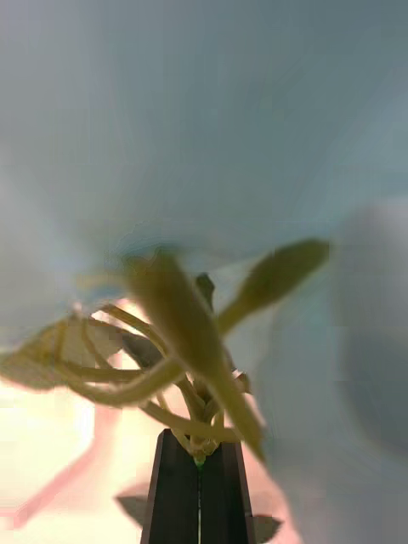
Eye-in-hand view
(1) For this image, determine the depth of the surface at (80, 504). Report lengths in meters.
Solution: 0.337 meters
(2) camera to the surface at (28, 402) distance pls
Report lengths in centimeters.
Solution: 32.7 centimeters
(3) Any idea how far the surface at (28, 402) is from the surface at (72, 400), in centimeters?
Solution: 4.2 centimeters
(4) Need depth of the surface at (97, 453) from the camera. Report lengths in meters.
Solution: 0.335 meters
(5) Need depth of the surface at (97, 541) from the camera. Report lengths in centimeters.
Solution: 33.8 centimeters
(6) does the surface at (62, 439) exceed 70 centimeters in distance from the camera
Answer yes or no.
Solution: No
